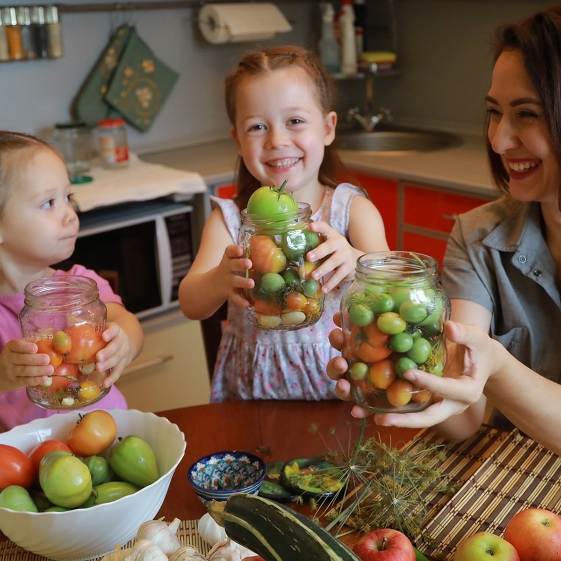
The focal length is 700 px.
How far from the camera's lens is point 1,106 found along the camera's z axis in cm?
271

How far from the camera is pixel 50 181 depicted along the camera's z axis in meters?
1.31

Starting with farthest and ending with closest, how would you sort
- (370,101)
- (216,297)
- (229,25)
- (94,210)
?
(370,101) → (229,25) → (94,210) → (216,297)

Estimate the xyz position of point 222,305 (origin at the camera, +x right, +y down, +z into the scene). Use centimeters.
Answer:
(-13, 6, 162)

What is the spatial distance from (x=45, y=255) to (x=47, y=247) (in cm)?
3

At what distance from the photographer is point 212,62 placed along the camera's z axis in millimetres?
3236

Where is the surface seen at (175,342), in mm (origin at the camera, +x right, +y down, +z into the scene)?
(-407, 242, 2729)

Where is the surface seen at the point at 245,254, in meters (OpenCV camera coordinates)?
(-0.05, -0.04, 1.01)

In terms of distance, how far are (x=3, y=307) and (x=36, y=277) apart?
0.09 m

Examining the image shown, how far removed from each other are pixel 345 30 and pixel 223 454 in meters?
2.61

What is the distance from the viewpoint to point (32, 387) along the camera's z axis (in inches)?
41.7

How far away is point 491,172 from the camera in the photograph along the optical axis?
58.4 inches

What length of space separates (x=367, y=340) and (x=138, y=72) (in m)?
2.45

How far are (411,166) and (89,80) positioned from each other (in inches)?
53.4

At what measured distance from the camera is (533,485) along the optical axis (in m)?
1.07

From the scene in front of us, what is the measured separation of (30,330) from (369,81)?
273 cm

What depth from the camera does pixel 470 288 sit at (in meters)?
1.41

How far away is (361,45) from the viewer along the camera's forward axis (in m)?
3.38

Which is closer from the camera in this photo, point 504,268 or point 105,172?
point 504,268

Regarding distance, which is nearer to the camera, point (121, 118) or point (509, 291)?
point (509, 291)

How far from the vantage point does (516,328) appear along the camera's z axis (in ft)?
4.68

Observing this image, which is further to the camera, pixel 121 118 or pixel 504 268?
pixel 121 118

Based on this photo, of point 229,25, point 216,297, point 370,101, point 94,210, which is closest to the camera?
point 216,297
